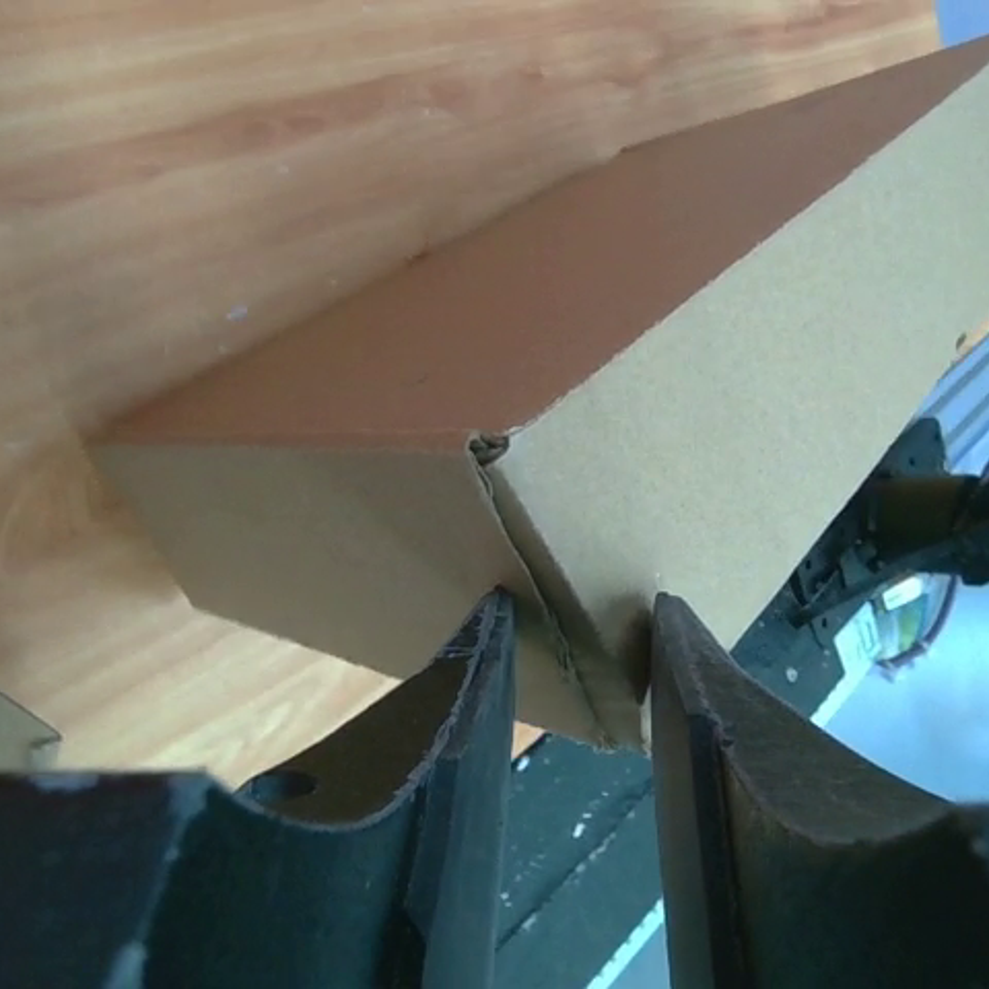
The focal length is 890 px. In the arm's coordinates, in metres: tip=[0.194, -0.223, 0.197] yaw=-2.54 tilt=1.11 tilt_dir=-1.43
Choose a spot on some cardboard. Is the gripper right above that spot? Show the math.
Cardboard: at (573, 423)
Going straight down, the gripper lands at: (584, 607)
Offset right in the image ~ -0.010 m
Offset up in the image ~ 0.030 m
Image right, in the arm's axes = (cos(yaw), sin(yaw)) = (cos(-2.54), sin(-2.54)) = (-0.824, -0.566)
Image up, in the arm's axes = (-sin(yaw), cos(yaw)) = (0.566, -0.824)
Move = offset right * image right + offset up * image up = -0.010 * (-0.824, -0.566) + 0.030 * (0.566, -0.824) = (0.025, -0.019) m
Target = tip + move = (0.194, -0.223) + (0.025, -0.019) = (0.219, -0.242) m
Length of the move = sqrt(0.025**2 + (-0.019)**2) = 0.031 m
Lined up (within 0.02 m)? 0.031 >= 0.02, so no
